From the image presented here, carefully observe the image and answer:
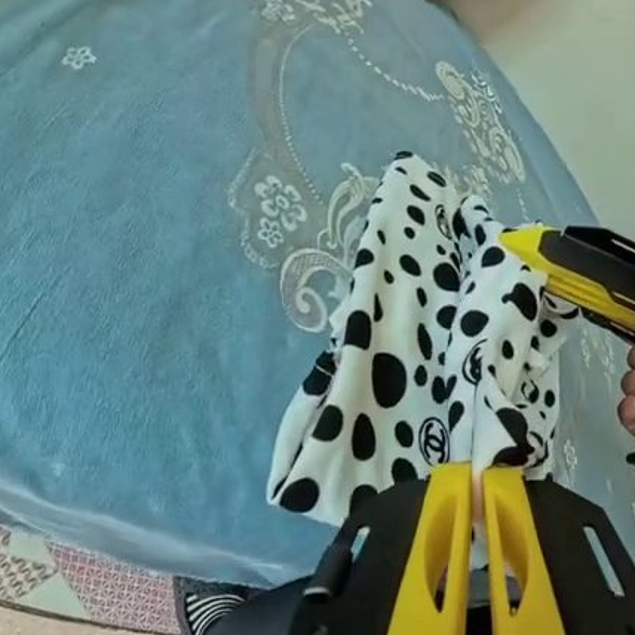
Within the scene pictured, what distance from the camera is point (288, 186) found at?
1.130 feet

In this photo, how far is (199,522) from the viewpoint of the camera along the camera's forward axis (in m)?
0.216

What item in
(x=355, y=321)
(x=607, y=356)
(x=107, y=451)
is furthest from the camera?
(x=607, y=356)

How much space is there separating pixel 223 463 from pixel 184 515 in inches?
1.40

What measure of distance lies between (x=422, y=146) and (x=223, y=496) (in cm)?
47.8

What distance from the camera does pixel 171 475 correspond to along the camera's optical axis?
21.0 cm

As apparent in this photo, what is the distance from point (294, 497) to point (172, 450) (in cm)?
7.1

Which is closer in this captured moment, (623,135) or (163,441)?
(163,441)

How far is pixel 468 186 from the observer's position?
57.8cm

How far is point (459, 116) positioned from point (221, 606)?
86.5 cm

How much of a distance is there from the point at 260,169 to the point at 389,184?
0.124 m

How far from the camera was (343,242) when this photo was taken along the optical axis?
0.360 meters

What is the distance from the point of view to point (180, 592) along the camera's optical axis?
64.6 centimetres

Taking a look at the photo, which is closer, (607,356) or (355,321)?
(355,321)

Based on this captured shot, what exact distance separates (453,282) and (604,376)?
60.2 cm

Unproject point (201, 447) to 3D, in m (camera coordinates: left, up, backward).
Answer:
(0.065, -0.063, -0.220)

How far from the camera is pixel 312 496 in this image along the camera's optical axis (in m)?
0.222

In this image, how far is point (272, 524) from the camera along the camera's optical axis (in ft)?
0.762

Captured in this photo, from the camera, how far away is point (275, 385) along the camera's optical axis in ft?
0.858

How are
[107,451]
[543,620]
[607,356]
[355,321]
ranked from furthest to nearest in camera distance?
[607,356] > [355,321] > [107,451] > [543,620]

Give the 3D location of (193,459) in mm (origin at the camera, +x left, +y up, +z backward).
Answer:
(69, -68, -216)

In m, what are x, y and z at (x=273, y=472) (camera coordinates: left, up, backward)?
(0.027, -0.083, -0.228)

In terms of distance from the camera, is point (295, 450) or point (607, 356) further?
point (607, 356)
